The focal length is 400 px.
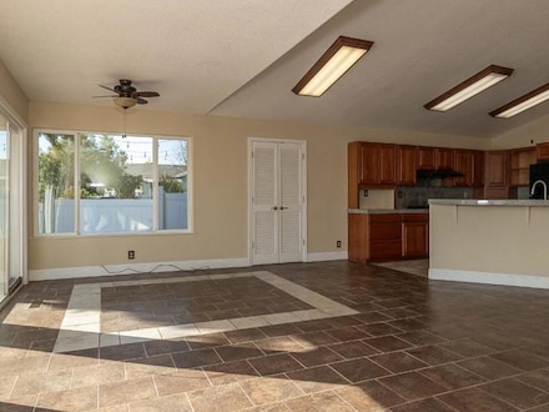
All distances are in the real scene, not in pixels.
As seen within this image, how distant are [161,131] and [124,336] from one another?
3544 millimetres

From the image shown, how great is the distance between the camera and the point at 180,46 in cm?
365

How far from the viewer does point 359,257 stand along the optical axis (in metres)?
6.85

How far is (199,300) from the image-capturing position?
431 centimetres

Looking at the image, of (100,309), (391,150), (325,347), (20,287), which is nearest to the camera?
(325,347)

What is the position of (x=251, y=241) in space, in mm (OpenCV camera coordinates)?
(-377, 581, 6507)

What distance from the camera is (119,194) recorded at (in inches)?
229

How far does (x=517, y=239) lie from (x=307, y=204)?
3166mm

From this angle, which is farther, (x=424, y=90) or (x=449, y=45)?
(x=424, y=90)

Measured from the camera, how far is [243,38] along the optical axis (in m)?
3.45

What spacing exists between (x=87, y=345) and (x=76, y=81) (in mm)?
3077

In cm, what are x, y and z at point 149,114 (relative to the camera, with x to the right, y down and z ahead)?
(-186, -136, 589)

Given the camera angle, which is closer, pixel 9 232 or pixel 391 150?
pixel 9 232

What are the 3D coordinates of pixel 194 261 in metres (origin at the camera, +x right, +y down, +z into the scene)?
(-1.24, 0.86, 6.15)

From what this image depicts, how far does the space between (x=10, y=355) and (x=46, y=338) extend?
1.05 feet

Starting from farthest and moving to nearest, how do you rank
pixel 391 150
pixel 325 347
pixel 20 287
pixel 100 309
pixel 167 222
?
pixel 391 150
pixel 167 222
pixel 20 287
pixel 100 309
pixel 325 347

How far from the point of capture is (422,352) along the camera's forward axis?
281 cm

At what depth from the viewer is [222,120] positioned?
633 centimetres

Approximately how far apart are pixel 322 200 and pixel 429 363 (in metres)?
4.52

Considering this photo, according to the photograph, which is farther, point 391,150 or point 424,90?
point 391,150

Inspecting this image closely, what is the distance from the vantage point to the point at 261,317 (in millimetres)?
3675

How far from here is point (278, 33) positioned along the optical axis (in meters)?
3.35

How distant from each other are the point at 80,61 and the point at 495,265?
5.37 metres
